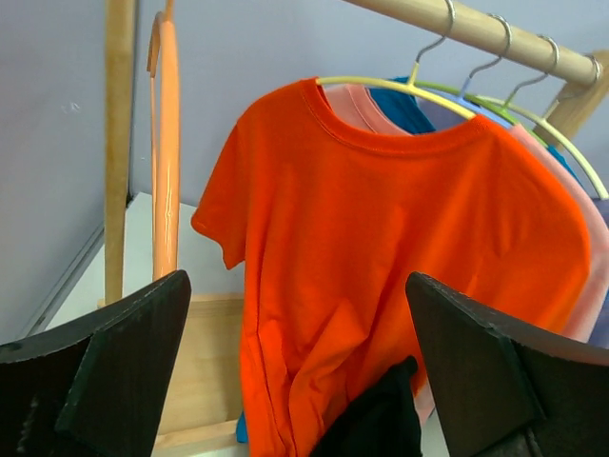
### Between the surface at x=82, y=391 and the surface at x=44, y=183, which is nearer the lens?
The surface at x=82, y=391

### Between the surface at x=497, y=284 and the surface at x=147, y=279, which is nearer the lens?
The surface at x=497, y=284

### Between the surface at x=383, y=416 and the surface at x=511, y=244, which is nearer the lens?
The surface at x=511, y=244

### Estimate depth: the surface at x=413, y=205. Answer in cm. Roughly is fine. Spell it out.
Forty centimetres

